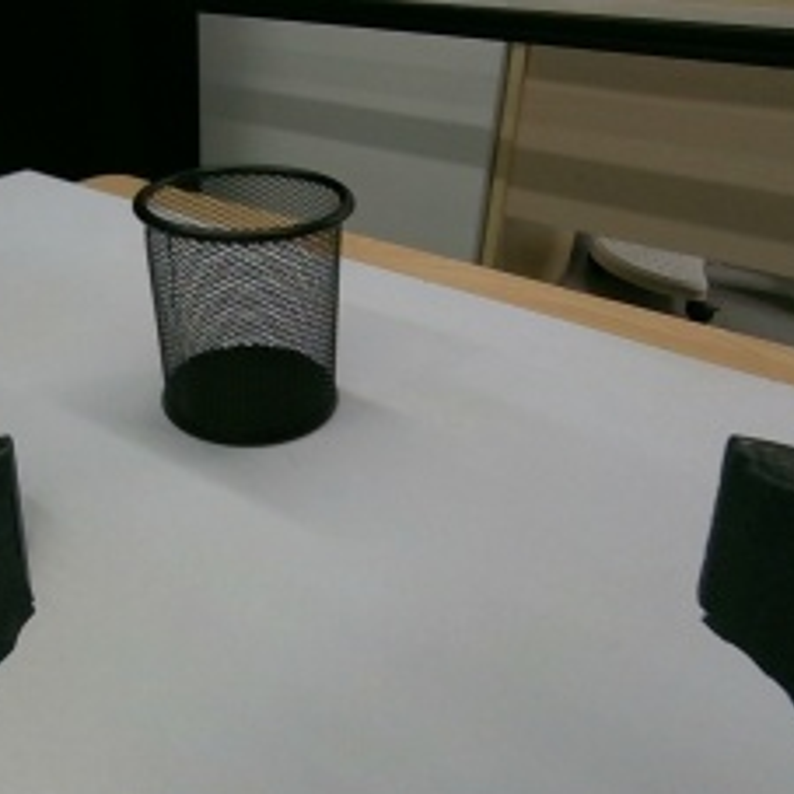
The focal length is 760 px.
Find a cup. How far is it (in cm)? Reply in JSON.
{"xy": [246, 302], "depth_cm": 29.4}
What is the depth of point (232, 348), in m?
0.306
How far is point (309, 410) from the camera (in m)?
0.335
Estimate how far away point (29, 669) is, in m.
0.230
